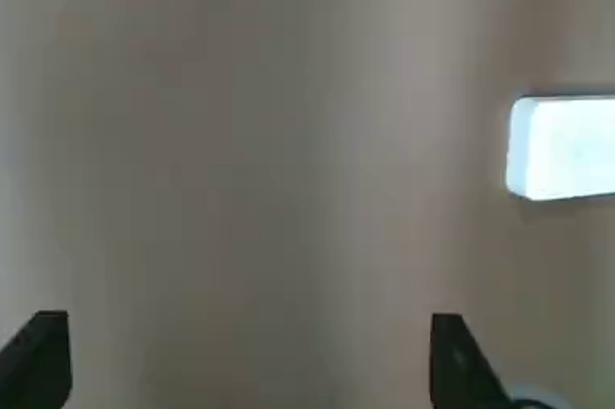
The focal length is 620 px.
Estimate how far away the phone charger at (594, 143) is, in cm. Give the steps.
True size ~ 8.7 cm
Endpoints: (594, 98), (596, 195)
Size in the image = sqrt((596 - 594)**2 + (195 - 98)**2) = 97 px
Depth = focal length * true size / size in the image = 620 * 8.7 / 97 = 55.6 cm
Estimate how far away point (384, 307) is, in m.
0.517
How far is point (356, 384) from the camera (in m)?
0.517
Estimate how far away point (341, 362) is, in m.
0.509
